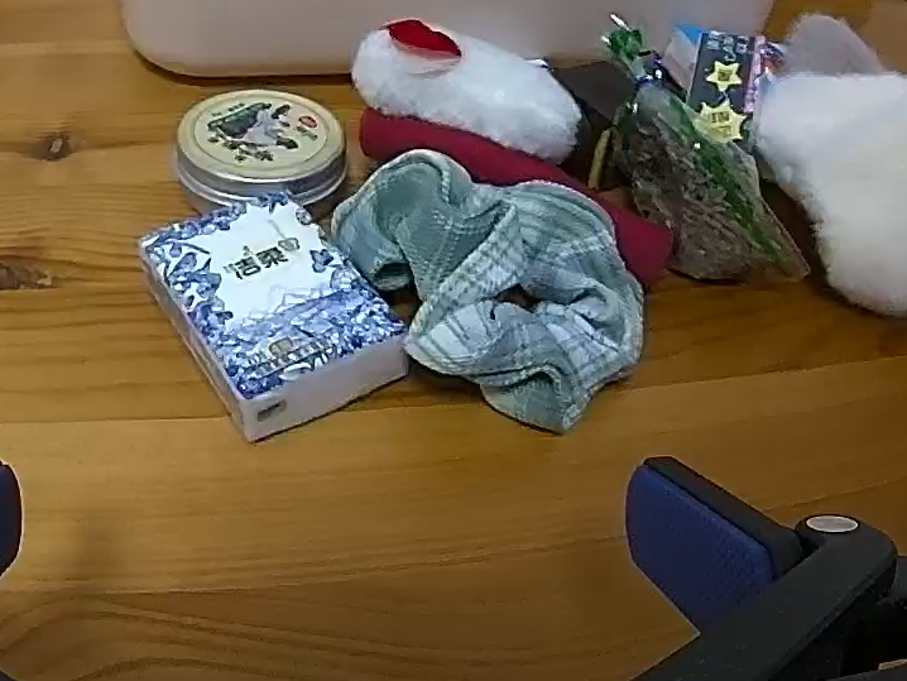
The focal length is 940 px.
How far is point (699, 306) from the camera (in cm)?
27.2
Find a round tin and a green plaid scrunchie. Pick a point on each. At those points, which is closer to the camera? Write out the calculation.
Round tin: pixel (260, 148), depth ~ 28.3 cm
Green plaid scrunchie: pixel (507, 287), depth ~ 22.6 cm
Depths: 22.6 < 28.3
Closer to the camera: green plaid scrunchie
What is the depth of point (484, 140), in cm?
27.2
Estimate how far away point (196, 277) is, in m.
0.24
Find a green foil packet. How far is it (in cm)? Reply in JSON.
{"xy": [696, 186], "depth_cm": 25.8}
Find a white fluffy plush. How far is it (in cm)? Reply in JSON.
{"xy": [886, 173], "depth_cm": 26.0}
